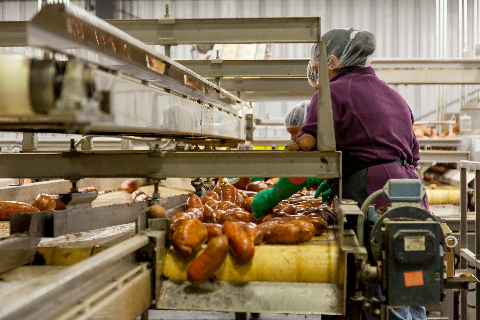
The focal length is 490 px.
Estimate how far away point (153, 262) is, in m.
1.61
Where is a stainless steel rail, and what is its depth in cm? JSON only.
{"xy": [117, 52], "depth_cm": 167.6}
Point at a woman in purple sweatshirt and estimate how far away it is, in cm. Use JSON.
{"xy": [364, 118], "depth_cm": 195.2}
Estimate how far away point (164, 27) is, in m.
2.54
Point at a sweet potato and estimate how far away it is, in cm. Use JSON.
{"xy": [312, 220], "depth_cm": 188.3}
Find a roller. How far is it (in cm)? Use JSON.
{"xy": [274, 264], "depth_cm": 165.6}
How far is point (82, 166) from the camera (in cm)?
179.1
